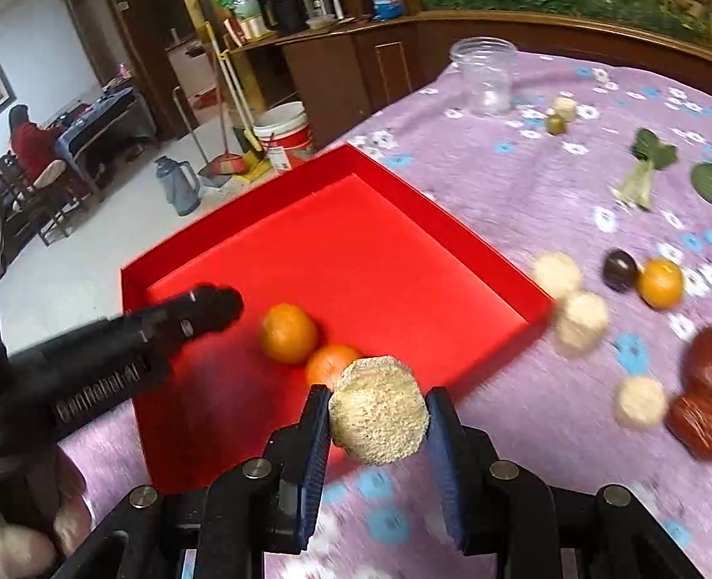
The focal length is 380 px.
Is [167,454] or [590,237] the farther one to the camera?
[590,237]

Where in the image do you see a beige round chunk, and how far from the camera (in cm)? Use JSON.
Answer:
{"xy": [379, 410], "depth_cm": 10.6}

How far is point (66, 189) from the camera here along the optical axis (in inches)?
101.43

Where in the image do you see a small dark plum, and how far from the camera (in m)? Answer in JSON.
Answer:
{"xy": [620, 269], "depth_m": 0.196}

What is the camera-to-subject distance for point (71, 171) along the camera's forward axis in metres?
2.523

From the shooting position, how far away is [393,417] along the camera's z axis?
0.105 meters

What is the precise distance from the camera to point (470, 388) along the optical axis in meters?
0.185

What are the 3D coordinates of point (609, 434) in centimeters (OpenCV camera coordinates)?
(13.0, 7.5, 15.4)

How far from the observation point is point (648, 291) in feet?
0.606

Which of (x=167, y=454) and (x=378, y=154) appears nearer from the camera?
(x=167, y=454)

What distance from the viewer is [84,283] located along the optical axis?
192.1cm

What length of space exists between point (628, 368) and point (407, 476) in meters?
0.139

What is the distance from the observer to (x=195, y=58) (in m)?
3.623

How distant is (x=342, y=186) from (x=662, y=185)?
0.998ft

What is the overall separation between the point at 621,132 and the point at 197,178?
2.185 m

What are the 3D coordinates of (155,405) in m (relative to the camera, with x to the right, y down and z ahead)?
(-0.132, 0.074, 0.216)

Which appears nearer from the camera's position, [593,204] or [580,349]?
[580,349]

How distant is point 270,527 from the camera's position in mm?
66

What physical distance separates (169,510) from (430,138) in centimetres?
40.0
